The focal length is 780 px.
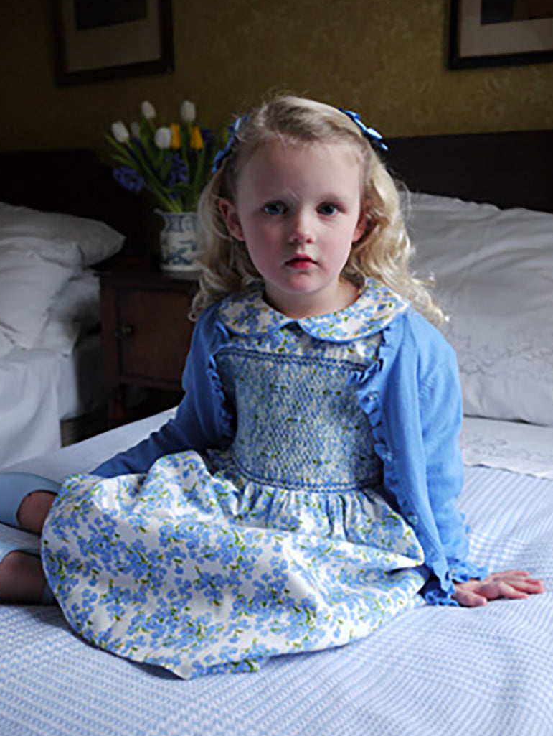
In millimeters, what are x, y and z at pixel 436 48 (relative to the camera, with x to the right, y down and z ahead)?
(455, -907, 2220)

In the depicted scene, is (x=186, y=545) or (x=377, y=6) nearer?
(x=186, y=545)

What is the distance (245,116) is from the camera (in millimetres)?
1043

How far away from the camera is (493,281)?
1.66m

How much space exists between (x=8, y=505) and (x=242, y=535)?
1.51ft

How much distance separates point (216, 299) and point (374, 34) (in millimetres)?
1468

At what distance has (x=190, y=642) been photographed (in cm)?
83

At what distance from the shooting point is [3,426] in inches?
84.9

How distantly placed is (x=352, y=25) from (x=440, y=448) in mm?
1739

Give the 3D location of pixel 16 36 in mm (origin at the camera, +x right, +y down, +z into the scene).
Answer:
(-1018, -1296, 3054)

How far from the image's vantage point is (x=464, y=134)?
2.15 meters

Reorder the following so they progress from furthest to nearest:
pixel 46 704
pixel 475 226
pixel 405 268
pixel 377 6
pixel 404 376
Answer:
pixel 377 6, pixel 475 226, pixel 405 268, pixel 404 376, pixel 46 704

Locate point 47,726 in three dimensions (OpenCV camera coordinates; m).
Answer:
(-0.21, 0.33, 0.72)

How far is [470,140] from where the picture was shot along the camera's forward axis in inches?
83.9

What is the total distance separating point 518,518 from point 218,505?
49 cm

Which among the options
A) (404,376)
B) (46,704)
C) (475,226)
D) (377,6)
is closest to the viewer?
(46,704)

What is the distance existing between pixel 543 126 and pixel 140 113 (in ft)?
4.67

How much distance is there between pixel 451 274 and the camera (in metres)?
1.72

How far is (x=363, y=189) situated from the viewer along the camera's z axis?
1055mm

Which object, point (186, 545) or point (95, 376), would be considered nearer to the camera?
point (186, 545)

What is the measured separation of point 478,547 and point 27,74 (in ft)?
8.91

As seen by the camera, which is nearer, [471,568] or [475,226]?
[471,568]

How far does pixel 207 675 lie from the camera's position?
0.80 metres
